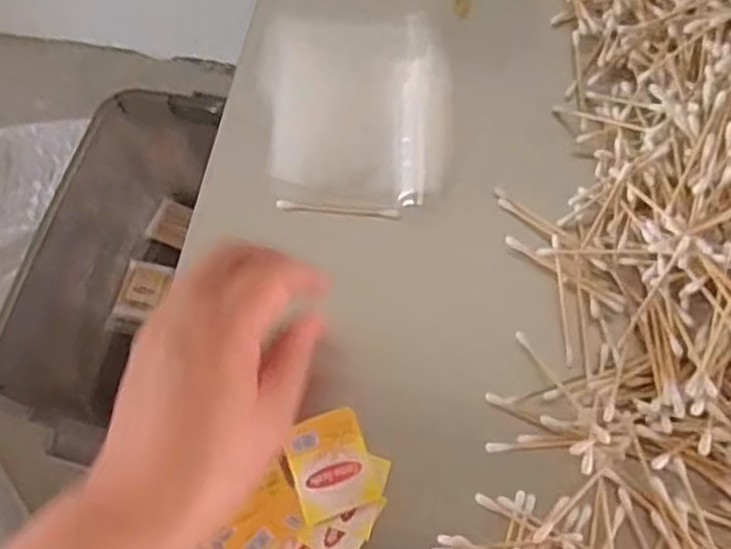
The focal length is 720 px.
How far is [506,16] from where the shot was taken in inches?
18.64

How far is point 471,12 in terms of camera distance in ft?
1.566

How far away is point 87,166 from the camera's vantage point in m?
0.744

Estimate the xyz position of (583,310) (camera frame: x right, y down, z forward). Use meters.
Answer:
(0.117, 0.020, 0.391)

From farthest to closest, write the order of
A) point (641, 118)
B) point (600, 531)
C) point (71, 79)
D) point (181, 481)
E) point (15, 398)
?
point (71, 79) → point (15, 398) → point (641, 118) → point (600, 531) → point (181, 481)

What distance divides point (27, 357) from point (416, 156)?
483 millimetres

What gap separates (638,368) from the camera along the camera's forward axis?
368 mm

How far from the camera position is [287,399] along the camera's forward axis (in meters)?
0.305

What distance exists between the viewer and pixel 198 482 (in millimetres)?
270

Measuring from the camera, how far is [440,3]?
481 mm

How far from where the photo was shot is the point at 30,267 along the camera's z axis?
70.6 cm

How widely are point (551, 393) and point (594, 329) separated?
45 millimetres

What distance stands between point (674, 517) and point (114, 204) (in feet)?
2.003

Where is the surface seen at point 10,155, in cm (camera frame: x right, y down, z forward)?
(-46.9, -15.7, 94.5)

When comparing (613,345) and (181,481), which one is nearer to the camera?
(181,481)

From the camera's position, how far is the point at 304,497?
358 mm

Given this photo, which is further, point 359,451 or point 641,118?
point 641,118

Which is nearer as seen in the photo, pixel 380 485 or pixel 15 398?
pixel 380 485

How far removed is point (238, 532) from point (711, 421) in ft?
0.763

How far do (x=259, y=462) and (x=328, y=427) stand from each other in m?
0.081

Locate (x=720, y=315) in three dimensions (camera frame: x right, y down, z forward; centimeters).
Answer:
(17.1, 2.0, 35.0)

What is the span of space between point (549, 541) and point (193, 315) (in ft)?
0.652

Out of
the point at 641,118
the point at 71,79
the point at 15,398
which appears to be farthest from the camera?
the point at 71,79
